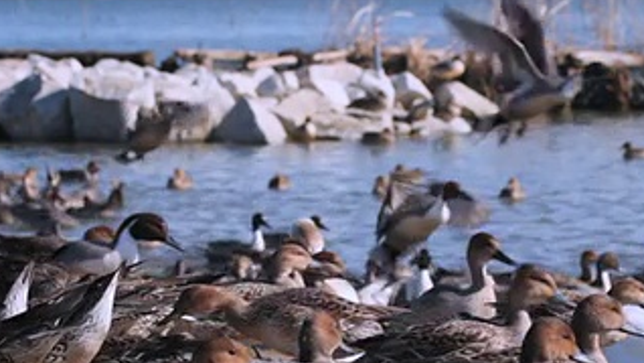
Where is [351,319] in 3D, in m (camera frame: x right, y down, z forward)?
(0.14, 0.67, 10.90)

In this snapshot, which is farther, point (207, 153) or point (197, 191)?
point (207, 153)

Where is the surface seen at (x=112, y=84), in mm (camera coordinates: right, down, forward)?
(-3492, -1619, 37820)

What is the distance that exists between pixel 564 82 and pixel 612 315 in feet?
32.6

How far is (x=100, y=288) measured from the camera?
360 inches

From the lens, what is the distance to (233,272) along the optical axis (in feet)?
55.2

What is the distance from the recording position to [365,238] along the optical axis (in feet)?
76.5

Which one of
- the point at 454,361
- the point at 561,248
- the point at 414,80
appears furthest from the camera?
the point at 414,80

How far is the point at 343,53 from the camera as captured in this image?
152 feet

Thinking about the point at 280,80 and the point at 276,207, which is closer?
the point at 276,207

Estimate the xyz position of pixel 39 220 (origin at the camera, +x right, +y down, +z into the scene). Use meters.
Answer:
(-2.97, 0.41, 23.82)

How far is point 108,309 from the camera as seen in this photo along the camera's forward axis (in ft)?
30.0

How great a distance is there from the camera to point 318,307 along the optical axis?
10895mm

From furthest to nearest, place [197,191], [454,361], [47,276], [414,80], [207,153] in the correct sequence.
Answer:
[414,80], [207,153], [197,191], [47,276], [454,361]

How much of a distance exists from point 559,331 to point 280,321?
2771mm

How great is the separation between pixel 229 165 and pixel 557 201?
21.8 feet

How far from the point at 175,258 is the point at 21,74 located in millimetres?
22150

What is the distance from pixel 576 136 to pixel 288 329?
1075 inches

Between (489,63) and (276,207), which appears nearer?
(276,207)

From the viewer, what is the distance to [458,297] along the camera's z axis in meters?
12.4

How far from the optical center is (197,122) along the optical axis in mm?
36334

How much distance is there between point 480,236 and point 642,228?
40.3ft

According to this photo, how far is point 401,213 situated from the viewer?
18660 millimetres
